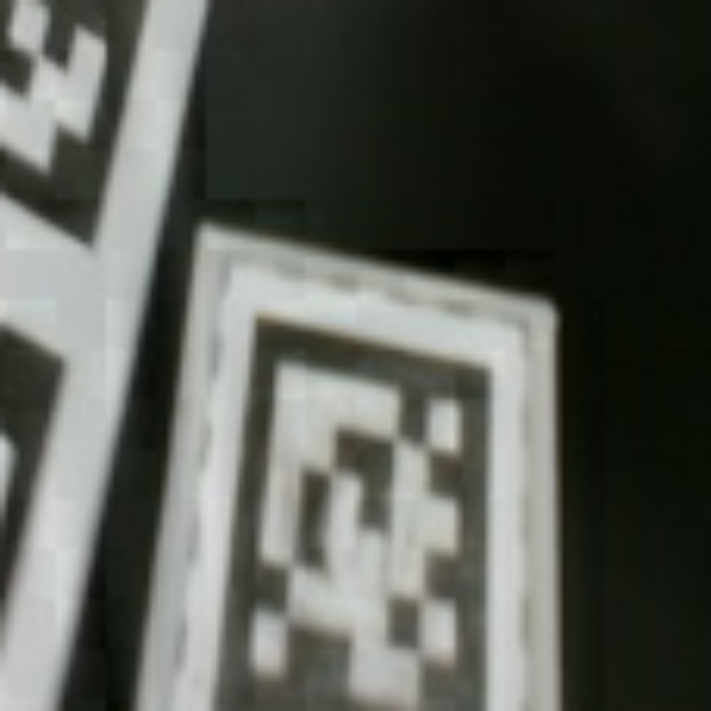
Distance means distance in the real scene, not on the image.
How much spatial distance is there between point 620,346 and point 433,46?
0.170 ft

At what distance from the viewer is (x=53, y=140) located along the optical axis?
0.613 feet

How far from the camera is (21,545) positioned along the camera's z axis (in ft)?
0.58

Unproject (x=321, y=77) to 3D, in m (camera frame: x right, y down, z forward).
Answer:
(-0.007, -0.032, 0.202)

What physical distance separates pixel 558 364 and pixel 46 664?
4.17 inches

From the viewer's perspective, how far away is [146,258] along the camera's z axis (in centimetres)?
18.8

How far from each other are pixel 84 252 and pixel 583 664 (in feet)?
0.35

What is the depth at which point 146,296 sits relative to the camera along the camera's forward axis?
187 millimetres

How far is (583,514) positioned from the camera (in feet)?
0.66

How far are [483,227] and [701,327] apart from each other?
48 mm

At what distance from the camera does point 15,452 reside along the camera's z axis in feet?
0.58

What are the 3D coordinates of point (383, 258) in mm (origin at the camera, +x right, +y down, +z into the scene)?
(6, -11, 200)

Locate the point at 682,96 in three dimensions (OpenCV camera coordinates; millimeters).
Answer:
(71, -32, 220)

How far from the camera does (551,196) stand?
0.21 metres

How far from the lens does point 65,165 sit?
18.7 centimetres

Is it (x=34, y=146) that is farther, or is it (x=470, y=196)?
(x=470, y=196)

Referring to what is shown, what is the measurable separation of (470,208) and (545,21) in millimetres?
31

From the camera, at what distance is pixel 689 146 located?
0.22 m
